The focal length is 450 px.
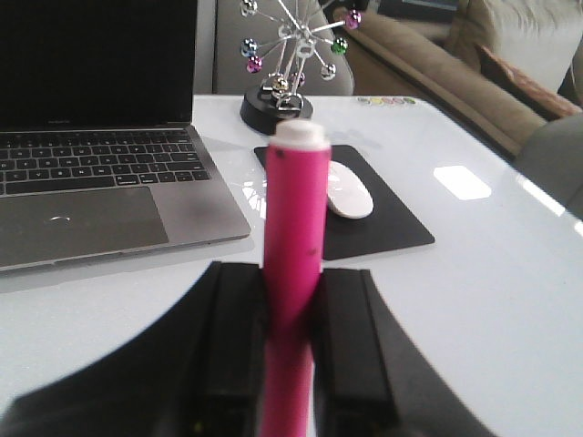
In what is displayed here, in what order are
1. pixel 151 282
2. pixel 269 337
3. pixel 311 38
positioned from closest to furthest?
pixel 269 337 → pixel 151 282 → pixel 311 38

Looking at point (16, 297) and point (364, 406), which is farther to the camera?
point (16, 297)

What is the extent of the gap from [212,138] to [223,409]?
1.762 ft

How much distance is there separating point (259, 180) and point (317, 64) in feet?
1.277

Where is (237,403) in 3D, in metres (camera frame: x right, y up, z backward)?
(-0.009, -0.033, -0.072)

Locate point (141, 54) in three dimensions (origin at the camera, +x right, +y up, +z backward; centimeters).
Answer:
(-17.1, 16.4, -51.2)

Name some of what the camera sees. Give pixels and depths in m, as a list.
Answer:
- pink highlighter (297, 237): 0.099 m

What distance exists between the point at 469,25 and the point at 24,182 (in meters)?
1.656

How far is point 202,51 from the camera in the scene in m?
0.808

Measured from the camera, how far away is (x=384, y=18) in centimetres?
157.3

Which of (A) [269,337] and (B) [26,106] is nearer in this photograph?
(A) [269,337]

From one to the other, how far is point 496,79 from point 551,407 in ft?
3.836

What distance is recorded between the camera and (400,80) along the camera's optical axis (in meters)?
1.428

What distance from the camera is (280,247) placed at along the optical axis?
0.330 feet

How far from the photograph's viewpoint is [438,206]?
60.2 centimetres

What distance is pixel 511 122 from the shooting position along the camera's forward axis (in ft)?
3.858

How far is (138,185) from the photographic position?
1.527ft

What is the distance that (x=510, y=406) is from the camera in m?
0.380
